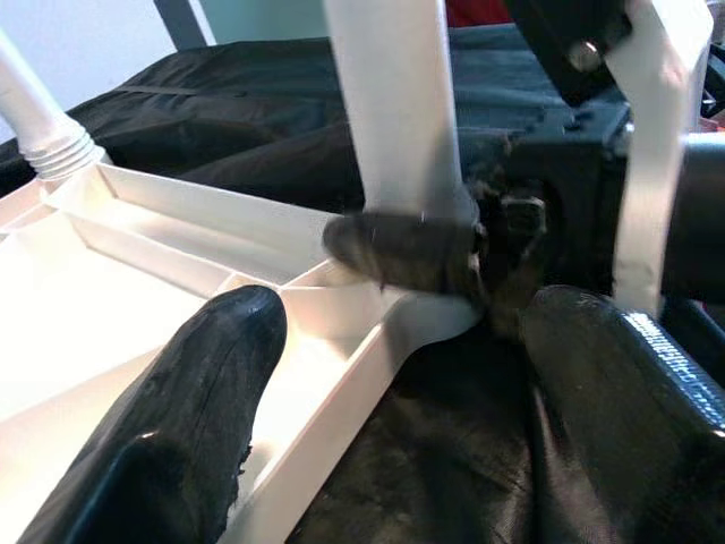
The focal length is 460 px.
Input: which is deeper the spot at (410, 496) or the spot at (554, 359)
Output: The spot at (410, 496).
Input: What's the depth of the spot at (389, 392) in this frame? Round it.
Output: Approx. 16 centimeters.
Input: What's the distance between the spot at (602, 213) and the spot at (554, 359)? Round it.
Output: Approx. 4 centimeters.
Input: Estimate the camera's range to the spot at (432, 430). Round it.
Output: Approx. 14 centimeters.
